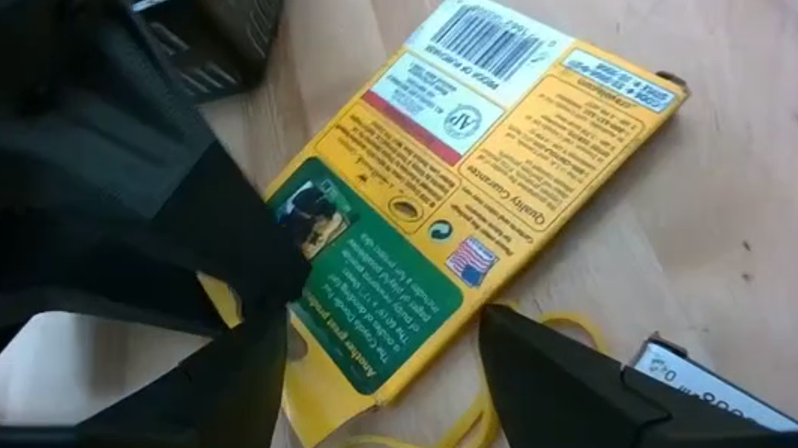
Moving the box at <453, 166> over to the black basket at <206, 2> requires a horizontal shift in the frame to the left.
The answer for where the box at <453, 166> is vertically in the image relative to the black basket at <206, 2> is down.
